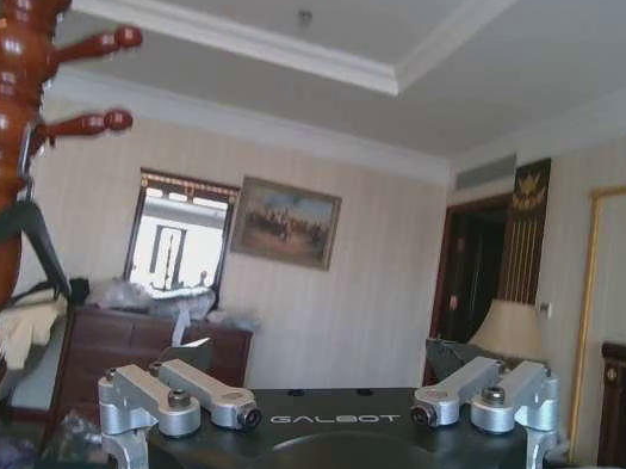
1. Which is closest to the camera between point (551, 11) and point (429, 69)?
point (551, 11)
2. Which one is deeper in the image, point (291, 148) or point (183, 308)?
point (291, 148)
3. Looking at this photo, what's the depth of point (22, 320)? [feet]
8 ft
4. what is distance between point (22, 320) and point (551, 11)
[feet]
10 ft
